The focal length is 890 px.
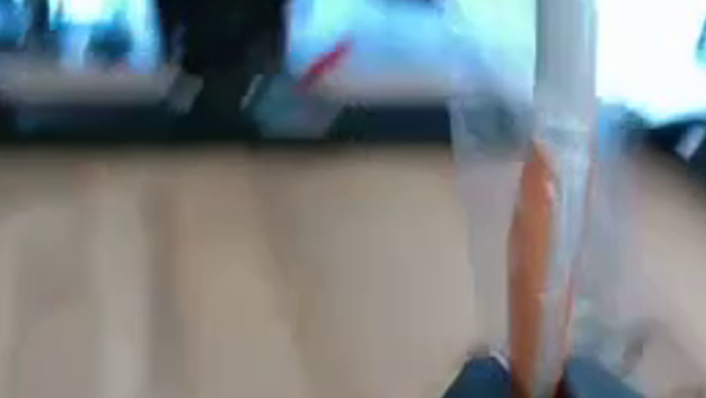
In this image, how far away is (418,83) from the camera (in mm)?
758

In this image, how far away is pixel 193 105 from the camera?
668 mm

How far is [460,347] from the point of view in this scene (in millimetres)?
475

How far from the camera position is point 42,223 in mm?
555

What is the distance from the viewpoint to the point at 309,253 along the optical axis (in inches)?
21.61

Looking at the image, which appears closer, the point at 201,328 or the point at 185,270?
the point at 201,328

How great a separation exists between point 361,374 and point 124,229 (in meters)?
0.191

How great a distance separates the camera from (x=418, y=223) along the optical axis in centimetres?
59.9

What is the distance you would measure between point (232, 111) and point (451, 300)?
9.63 inches

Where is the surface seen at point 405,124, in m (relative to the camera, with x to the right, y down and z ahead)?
(0.043, -0.057, 0.706)

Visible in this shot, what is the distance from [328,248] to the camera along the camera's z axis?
1.830ft

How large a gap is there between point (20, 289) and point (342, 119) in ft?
0.937

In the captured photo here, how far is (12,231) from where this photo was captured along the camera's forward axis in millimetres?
542

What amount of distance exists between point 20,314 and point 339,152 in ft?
0.939

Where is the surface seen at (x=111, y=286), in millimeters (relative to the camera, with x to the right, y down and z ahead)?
(-129, 48, 500)

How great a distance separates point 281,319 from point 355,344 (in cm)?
4.4

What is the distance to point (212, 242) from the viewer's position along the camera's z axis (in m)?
0.553

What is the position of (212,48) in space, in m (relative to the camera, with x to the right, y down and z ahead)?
(-0.093, -0.103, 0.637)

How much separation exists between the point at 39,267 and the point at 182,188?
12.6cm
